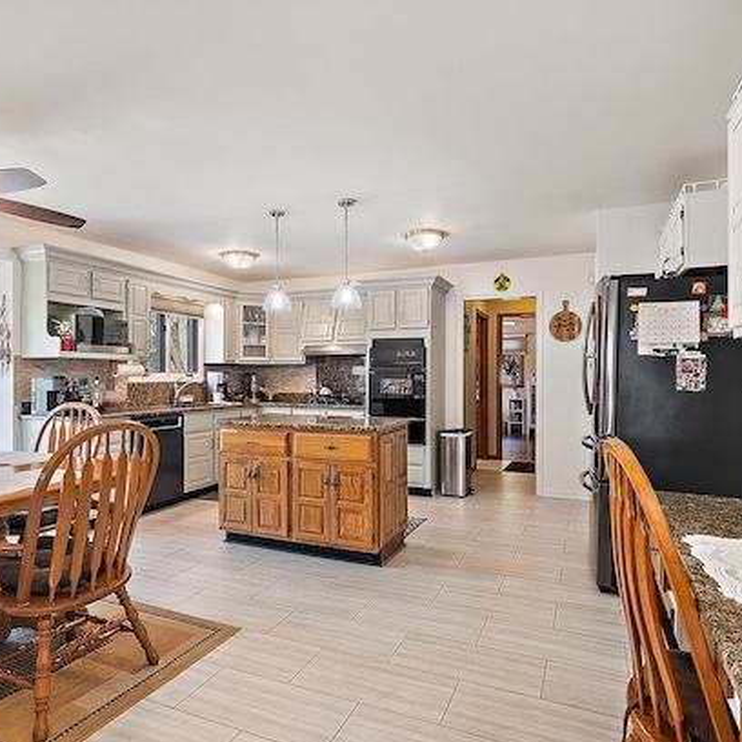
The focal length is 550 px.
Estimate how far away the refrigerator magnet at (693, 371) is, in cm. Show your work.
Opposite edges: (690, 349), (690, 392)
Real size ≈ 22.1 cm
Size in the image = 392 - 349 = 43 px
Distance from the camera = focal length · real size / size in the image = 550 · 22.1 / 43 = 282.7 cm
